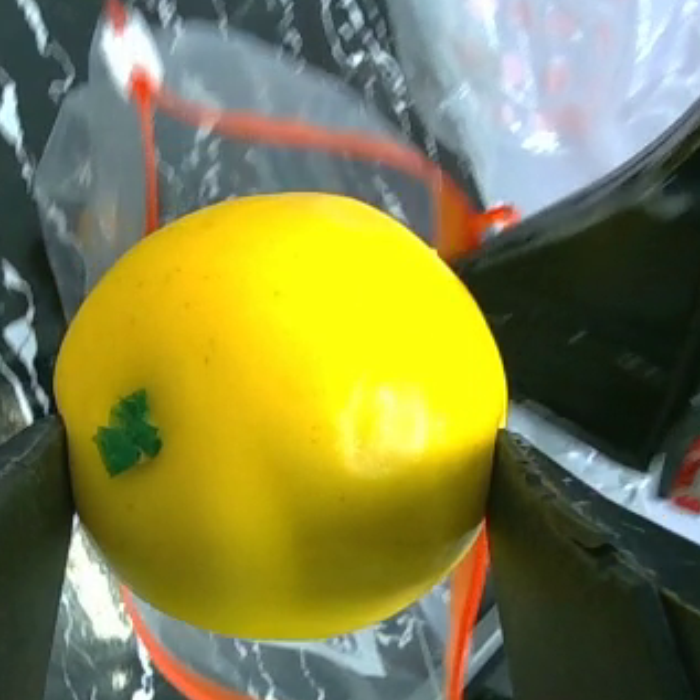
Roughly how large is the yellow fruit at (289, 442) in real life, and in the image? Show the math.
True size: about 7.1 cm
Edges: (247, 197), (324, 637)
Size in pixels = sqrt((324 - 247)^2 + (637 - 197)^2) = 447 px
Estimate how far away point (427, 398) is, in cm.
12.8
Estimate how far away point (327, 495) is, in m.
0.124
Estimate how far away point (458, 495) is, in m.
0.133
